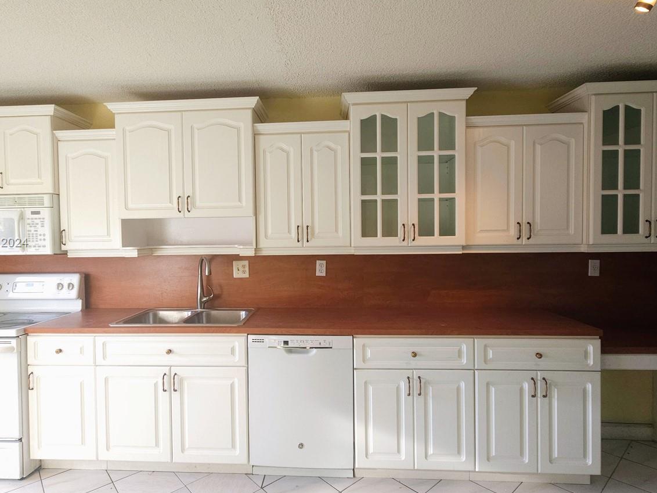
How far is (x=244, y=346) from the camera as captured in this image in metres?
2.28

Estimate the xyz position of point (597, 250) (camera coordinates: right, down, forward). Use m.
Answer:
(1.63, 0.02, 2.50)

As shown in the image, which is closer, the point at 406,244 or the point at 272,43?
the point at 272,43

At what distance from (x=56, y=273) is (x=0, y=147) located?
36.8 inches

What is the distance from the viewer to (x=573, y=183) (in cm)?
250

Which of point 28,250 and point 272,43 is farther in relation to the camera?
point 28,250

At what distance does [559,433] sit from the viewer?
2.27 metres

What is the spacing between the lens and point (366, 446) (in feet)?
7.50

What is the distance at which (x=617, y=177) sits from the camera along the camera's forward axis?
2476 millimetres

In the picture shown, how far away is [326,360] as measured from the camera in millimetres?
2267

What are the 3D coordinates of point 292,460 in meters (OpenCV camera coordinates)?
(-0.21, 1.24, 2.29)

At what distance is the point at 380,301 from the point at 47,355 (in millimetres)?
2148

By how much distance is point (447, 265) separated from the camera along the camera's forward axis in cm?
283

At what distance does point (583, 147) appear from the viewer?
8.19 feet

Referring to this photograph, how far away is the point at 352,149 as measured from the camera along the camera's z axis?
8.18 ft

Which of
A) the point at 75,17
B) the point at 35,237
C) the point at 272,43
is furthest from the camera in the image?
the point at 35,237

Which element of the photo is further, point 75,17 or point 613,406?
point 613,406

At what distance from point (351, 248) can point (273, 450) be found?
1.29m

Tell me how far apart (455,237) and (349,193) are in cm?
72

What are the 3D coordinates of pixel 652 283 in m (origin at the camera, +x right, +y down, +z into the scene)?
(2.21, 0.25, 2.83)

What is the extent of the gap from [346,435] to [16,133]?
2851 millimetres

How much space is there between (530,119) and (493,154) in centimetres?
30

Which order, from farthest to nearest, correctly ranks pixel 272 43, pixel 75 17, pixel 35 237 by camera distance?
pixel 35 237, pixel 272 43, pixel 75 17
